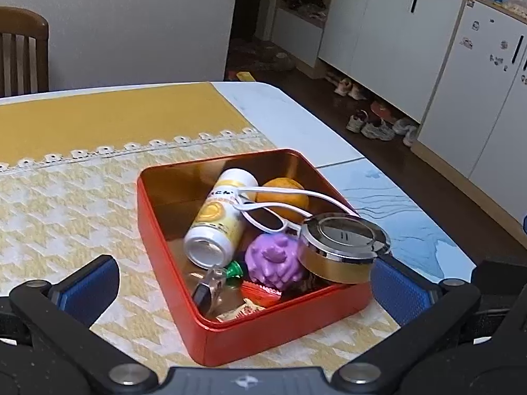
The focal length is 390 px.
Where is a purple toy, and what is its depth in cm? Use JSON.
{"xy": [276, 261], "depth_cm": 31.2}
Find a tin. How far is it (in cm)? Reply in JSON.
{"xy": [276, 327], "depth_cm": 27.7}
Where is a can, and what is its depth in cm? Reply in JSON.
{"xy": [216, 224], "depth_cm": 33.3}
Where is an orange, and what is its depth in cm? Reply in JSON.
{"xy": [291, 199], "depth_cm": 37.4}
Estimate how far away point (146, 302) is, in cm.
31.5
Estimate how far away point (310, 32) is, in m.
2.79
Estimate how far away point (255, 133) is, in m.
0.57
